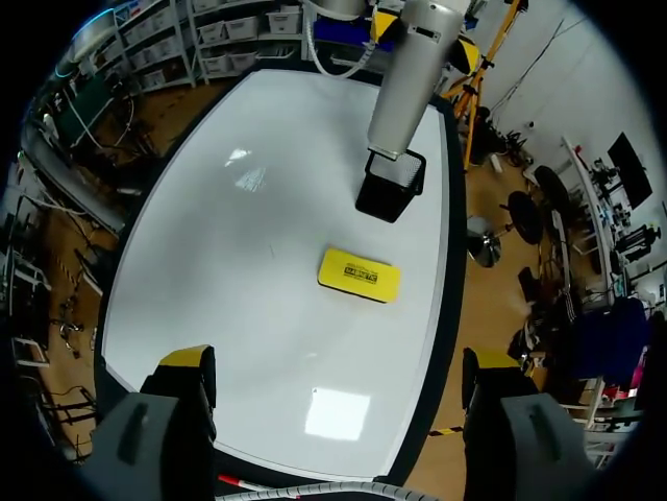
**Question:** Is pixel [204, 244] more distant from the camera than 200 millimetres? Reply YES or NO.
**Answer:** YES

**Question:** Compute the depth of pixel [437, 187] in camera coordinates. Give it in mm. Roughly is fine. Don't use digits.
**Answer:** Three hundred ninety-one millimetres

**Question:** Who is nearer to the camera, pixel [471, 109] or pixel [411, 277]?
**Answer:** Pixel [411, 277]

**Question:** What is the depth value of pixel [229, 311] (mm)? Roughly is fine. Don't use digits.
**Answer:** Two hundred eighty-three millimetres

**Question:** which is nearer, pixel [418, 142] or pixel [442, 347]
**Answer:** Pixel [442, 347]

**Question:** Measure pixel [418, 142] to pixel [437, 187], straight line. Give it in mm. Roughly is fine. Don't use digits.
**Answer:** One hundred twenty-five millimetres

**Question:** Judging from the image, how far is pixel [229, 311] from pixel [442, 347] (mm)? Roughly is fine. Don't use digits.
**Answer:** Three hundred thirty-two millimetres

